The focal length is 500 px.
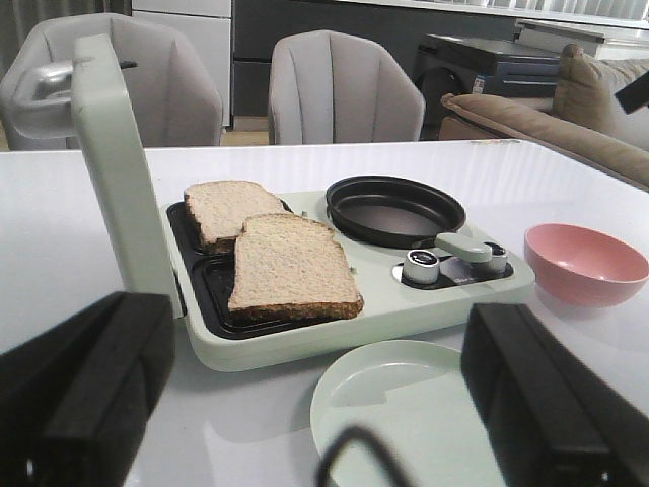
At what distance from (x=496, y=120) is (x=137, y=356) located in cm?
185.0

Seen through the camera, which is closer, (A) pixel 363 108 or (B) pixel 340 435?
(B) pixel 340 435

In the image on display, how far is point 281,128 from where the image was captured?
130.2cm

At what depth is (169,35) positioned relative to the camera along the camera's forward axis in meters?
1.257

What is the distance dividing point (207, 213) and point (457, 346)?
28.3 cm

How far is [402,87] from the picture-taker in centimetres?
145.2

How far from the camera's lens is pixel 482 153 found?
1069mm

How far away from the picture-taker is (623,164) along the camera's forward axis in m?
1.375

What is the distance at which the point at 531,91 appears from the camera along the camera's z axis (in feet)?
7.016

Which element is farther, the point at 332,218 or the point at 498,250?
the point at 332,218

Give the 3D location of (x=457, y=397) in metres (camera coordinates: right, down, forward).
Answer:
(0.110, 0.145, 0.419)

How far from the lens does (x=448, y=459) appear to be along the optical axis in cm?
36.5

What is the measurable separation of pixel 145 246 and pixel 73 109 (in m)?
0.086

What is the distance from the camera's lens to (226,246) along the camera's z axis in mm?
480

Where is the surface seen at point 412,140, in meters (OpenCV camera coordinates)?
(0.257, -0.243, 1.475)

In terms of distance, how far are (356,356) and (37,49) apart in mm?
1086

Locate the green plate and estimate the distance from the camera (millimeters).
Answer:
(406, 396), 413 millimeters

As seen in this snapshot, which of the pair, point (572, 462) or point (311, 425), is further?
point (311, 425)
